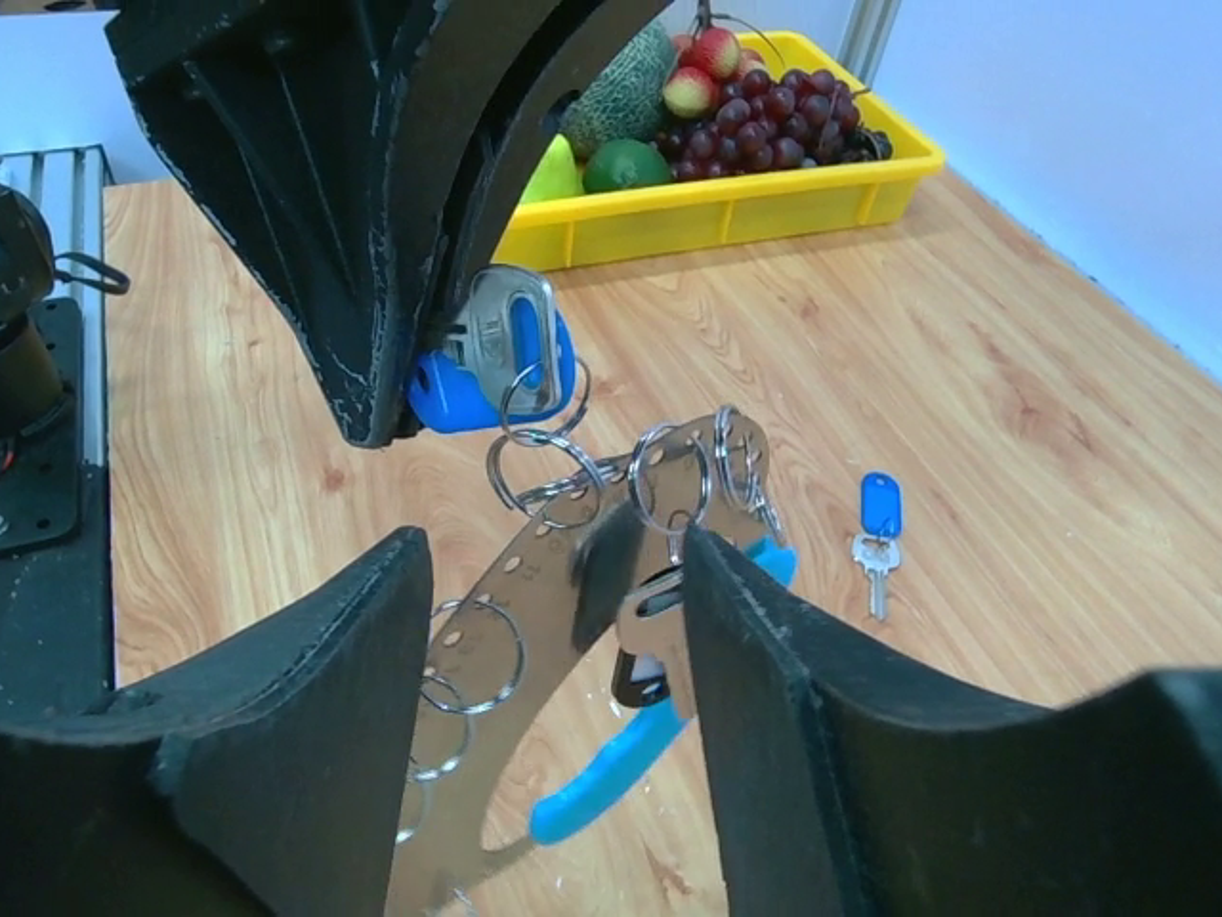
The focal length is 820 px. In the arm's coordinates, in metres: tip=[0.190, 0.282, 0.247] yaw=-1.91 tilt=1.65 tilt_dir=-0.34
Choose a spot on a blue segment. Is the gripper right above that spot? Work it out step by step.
Blue segment: at (883, 495)
Going straight down, the gripper lands at: (523, 623)
Gap right in the image ≈ 0.209 m
Gap up in the image ≈ 0.219 m
Image right, in the arm's axes = (cos(yaw), sin(yaw)) = (cos(-1.91), sin(-1.91)) = (-0.333, -0.943)
Image up, in the arm's axes = (-sin(yaw), cos(yaw)) = (0.943, -0.333)
Move = gap right × image right + gap up × image up = 0.209 × (-0.333, -0.943) + 0.219 × (0.943, -0.333) = (0.137, -0.270) m
Target = tip + move = (0.190, 0.282) + (0.137, -0.270) = (0.327, 0.012) m
Length of the move = √(0.137² + (-0.270)²) = 0.303 m
Lined up (within 0.02 m)? 0.303 ≥ 0.02, so no
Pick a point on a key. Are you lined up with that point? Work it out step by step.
Key: at (877, 554)
Going straight down, the gripper lands at: (523, 623)
Gap right in the image ≈ 0.196 m
Gap up in the image ≈ 0.178 m
Image right, in the arm's axes = (cos(yaw), sin(yaw)) = (cos(-1.91), sin(-1.91)) = (-0.333, -0.943)
Image up, in the arm's axes = (-sin(yaw), cos(yaw)) = (0.943, -0.333)
Move = gap right × image right + gap up × image up = 0.196 × (-0.333, -0.943) + 0.178 × (0.943, -0.333) = (0.103, -0.244) m
Target = tip + move = (0.190, 0.282) + (0.103, -0.244) = (0.293, 0.038) m
Length of the move = √(0.103² + (-0.244)²) = 0.265 m
Lined up (within 0.02 m)? 0.265 ≥ 0.02, so no
